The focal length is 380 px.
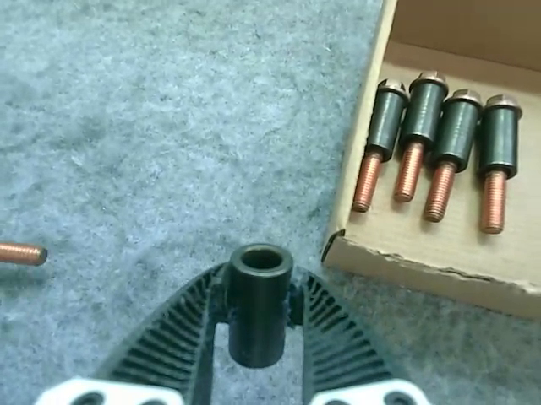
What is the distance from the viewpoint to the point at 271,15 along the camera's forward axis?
0.246m

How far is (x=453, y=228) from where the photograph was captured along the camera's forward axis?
0.622 feet

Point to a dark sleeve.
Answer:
(258, 312)

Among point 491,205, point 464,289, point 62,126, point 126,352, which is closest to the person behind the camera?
point 126,352

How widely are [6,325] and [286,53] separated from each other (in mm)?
204

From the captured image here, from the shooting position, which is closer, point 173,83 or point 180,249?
point 180,249

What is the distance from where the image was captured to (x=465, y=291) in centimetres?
15.3

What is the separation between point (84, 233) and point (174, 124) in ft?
0.242

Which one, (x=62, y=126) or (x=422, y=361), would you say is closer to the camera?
(x=422, y=361)

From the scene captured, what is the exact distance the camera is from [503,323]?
0.174m

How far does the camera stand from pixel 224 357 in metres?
0.168

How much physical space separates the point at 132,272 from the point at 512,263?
18.1 centimetres

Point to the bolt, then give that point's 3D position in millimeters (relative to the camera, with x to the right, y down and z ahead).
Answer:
[21,254], at (-115, 23, 169)

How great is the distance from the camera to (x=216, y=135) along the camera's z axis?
0.210 meters

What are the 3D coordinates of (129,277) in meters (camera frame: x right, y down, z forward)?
(-0.071, 0.035, 0.179)

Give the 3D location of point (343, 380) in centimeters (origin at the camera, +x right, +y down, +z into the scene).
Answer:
(1.3, 3.7, 8.0)

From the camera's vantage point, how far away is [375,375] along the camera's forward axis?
0.080 metres

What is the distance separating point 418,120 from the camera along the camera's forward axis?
0.638 ft

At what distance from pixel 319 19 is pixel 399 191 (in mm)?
130
